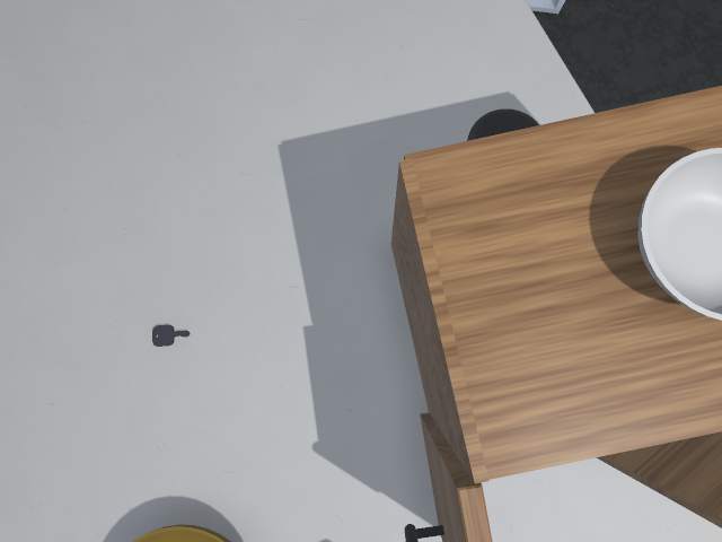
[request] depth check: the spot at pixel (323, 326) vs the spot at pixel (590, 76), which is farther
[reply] the spot at pixel (590, 76)
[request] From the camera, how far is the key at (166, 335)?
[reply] 51.8 centimetres
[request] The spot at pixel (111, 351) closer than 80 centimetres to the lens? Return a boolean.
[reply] true
